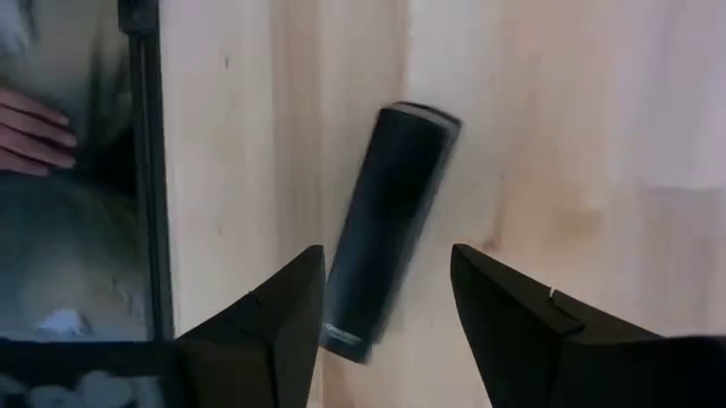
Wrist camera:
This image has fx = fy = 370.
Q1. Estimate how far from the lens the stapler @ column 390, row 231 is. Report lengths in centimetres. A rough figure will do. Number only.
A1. 18

